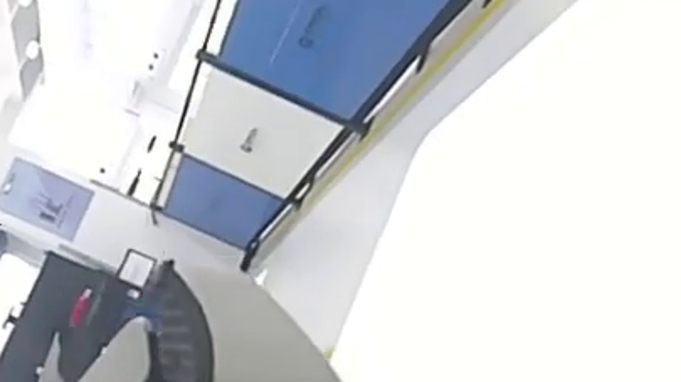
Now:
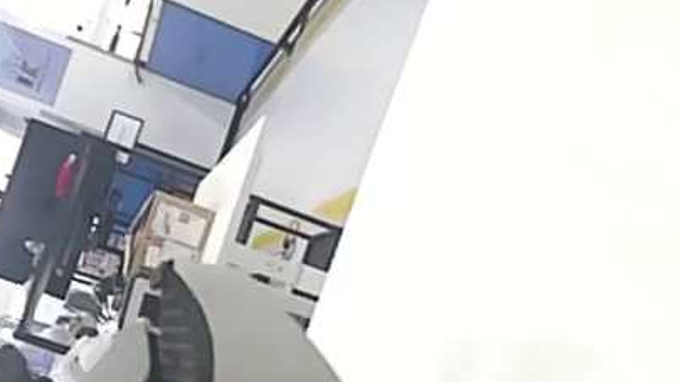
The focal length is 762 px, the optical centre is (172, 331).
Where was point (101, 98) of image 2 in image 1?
[118, 237]
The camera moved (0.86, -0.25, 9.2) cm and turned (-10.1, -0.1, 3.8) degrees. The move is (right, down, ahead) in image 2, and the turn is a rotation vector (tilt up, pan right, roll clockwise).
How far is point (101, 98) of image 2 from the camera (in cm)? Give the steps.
Match in image 1: (118, 237)
Lens distortion: small
Corrected for the turn = (118, 237) rotated by (10.1, 0.1, -3.8) degrees = (106, 100)
Disparity in x = 106 - 101 = 5 px, too small to triangulate
Depth ≈ 471.8 cm
